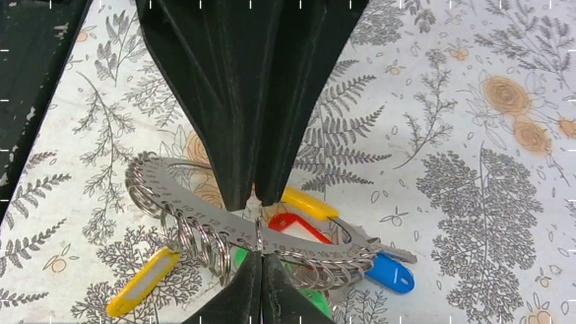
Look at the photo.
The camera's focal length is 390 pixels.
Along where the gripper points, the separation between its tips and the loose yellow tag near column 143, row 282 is 1.4cm.
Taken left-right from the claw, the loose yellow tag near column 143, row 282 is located 5.9cm left.
